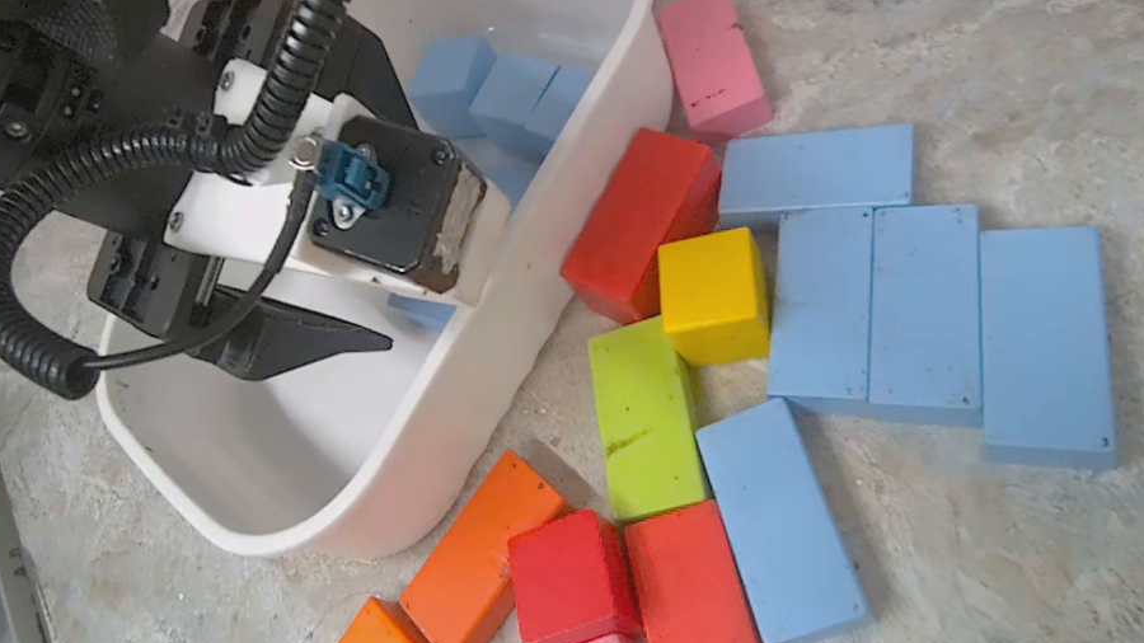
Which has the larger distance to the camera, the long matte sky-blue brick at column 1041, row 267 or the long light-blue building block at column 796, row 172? long light-blue building block
